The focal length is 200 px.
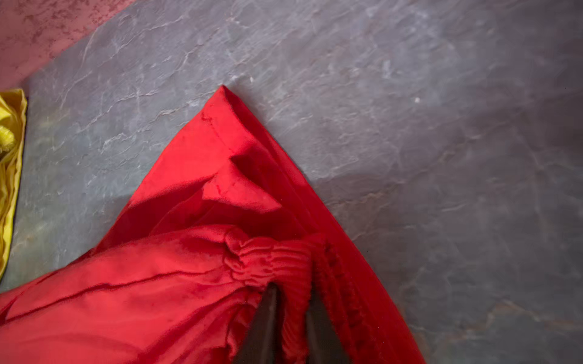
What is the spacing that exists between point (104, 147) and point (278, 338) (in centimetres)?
25.9

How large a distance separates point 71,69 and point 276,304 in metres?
0.411

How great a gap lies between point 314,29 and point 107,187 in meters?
0.236

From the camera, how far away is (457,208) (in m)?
0.095

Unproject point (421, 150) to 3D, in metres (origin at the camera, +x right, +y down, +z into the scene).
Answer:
(0.068, -0.013, 0.104)

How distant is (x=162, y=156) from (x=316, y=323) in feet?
0.509

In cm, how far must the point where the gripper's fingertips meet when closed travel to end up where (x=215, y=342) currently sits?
5.0

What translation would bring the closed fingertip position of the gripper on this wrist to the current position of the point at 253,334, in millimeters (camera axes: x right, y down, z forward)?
(-10, -4, -30)

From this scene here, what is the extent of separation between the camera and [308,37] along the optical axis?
0.141 m

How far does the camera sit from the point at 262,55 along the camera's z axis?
0.155 m

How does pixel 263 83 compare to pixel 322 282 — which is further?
pixel 263 83

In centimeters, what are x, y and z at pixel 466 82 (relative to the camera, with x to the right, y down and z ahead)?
(8.9, -4.4, 10.1)

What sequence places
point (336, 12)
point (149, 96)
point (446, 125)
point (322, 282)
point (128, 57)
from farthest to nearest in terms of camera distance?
point (128, 57)
point (149, 96)
point (336, 12)
point (446, 125)
point (322, 282)

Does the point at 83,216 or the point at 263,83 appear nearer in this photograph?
the point at 263,83

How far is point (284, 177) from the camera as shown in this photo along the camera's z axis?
12.4 cm

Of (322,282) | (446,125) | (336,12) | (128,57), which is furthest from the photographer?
(128,57)

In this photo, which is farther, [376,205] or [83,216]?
[83,216]

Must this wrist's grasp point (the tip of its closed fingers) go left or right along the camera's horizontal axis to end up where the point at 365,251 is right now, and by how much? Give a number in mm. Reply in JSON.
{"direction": "right", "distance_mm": 42}

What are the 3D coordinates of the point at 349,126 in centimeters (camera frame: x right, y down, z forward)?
(3.6, -2.8, 12.1)

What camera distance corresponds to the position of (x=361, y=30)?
127mm

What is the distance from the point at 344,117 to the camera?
0.123 metres

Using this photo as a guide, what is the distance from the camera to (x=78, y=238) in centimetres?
21.1

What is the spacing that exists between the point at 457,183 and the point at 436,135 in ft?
0.079

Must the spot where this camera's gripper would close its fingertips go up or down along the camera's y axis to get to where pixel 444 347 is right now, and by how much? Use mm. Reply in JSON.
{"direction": "down", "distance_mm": 19}

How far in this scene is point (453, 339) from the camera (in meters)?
0.088

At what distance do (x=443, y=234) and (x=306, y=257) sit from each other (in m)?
0.067

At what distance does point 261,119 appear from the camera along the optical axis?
145mm
